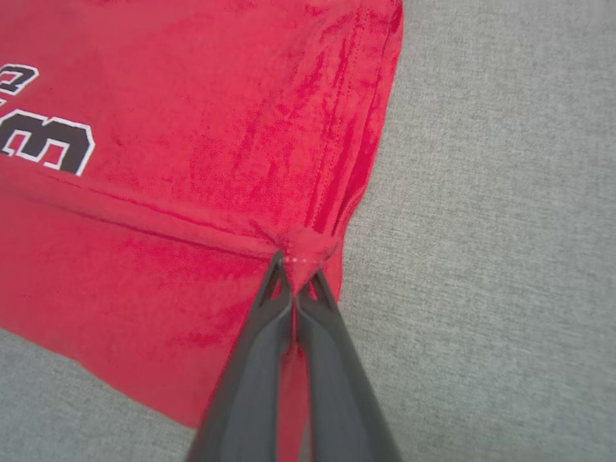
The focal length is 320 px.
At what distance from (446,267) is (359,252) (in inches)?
1.42

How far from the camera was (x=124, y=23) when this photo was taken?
0.20m

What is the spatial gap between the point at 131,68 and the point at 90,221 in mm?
97

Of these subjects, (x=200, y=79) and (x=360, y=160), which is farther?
(x=200, y=79)

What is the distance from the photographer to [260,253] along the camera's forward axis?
0.13 meters

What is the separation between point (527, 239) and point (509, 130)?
2.12 inches

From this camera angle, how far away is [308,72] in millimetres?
164

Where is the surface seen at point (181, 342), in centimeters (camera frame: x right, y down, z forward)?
(-5.4, 4.8, 13.1)

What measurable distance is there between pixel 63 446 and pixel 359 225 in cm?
16.5

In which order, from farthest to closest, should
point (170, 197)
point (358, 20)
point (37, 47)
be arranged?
1. point (37, 47)
2. point (358, 20)
3. point (170, 197)

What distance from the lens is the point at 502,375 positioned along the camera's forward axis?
123mm

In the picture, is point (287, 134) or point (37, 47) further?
point (37, 47)

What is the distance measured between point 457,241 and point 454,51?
0.358ft

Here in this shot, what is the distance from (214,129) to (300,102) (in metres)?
0.05

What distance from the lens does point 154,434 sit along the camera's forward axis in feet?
0.41

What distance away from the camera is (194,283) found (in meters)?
0.14

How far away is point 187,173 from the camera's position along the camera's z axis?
6.05 inches

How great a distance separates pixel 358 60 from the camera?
0.547ft

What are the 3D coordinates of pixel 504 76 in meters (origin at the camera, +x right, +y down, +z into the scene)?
(0.100, -0.079, 0.166)

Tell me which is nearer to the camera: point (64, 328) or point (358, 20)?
point (64, 328)

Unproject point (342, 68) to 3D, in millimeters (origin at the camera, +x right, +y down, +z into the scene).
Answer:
(18, -85, 166)

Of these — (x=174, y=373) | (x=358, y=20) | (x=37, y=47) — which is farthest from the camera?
(x=37, y=47)

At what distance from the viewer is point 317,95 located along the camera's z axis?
0.16 m
